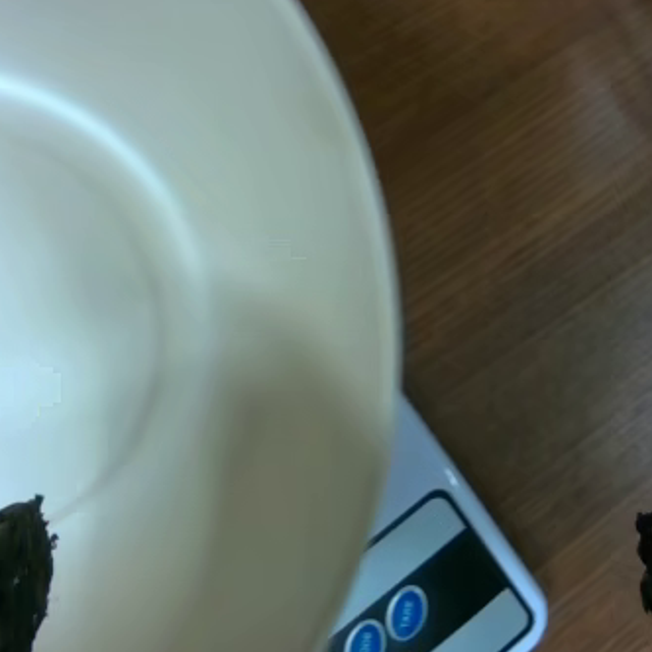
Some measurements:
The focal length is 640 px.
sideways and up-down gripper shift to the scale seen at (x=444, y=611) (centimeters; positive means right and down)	(2.4, 8.0)
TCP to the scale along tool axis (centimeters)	5.3
